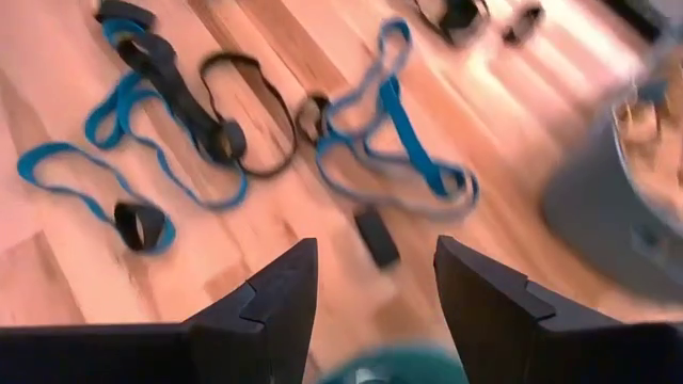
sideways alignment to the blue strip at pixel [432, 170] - right: 7 cm
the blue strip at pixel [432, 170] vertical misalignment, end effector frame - down: 4 cm
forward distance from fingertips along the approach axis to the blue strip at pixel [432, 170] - 21 cm
